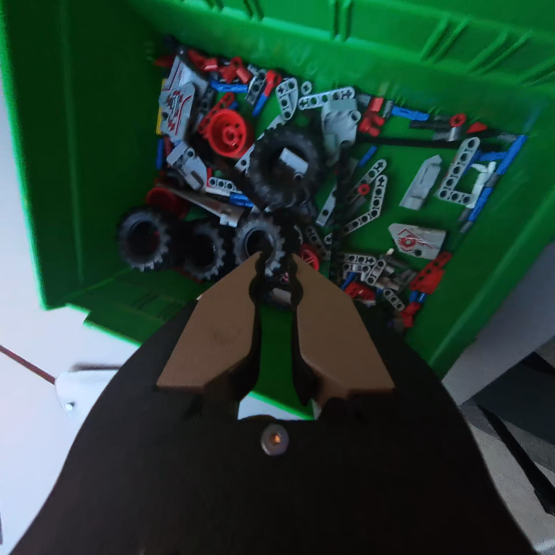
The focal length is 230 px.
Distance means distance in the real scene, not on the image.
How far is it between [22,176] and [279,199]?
0.15m

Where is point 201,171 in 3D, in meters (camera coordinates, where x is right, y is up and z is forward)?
(-0.067, 0.093, 0.204)

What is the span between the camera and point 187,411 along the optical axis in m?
0.06

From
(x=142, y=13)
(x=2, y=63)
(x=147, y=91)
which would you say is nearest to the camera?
(x=2, y=63)

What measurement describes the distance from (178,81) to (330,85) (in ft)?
0.36

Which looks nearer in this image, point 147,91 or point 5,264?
point 147,91

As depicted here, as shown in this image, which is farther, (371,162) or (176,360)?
(371,162)

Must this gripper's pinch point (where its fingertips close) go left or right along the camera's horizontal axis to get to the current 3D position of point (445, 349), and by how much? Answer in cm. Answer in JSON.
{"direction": "right", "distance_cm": 12.0}

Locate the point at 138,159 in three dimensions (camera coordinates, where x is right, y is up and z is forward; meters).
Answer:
(-0.113, 0.096, 0.190)

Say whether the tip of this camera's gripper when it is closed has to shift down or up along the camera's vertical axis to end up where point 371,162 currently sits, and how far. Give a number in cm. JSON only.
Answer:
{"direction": "up", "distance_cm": 7.2}

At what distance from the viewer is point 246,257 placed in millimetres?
193

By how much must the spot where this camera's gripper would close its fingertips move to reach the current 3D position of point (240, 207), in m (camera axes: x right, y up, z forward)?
(-0.032, 0.046, 0.051)

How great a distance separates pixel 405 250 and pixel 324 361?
0.500 feet

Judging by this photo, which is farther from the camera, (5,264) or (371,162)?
(5,264)

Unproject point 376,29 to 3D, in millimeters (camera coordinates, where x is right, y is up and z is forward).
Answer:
(46, 115, 108)

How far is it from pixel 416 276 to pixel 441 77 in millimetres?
130

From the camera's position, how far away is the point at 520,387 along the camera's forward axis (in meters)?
0.29

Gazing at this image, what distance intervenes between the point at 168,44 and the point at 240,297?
202 mm

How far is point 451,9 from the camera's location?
0.09m

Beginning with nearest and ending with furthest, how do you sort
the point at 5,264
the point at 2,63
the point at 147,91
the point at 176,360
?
1. the point at 176,360
2. the point at 2,63
3. the point at 147,91
4. the point at 5,264

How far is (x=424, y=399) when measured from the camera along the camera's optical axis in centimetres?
6.1

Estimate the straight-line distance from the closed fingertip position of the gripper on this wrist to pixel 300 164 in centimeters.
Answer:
6.9

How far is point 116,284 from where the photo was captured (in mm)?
199

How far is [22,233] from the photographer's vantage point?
28.2cm

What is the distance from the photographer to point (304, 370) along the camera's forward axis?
0.07m

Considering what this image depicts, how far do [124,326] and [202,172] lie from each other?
0.457 feet

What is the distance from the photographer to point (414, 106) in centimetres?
15.7
